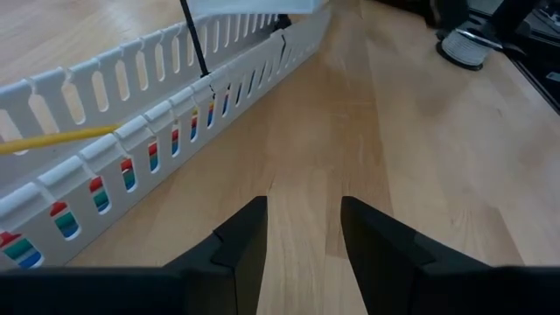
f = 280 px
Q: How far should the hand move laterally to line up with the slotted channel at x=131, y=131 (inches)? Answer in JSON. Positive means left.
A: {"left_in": 3}
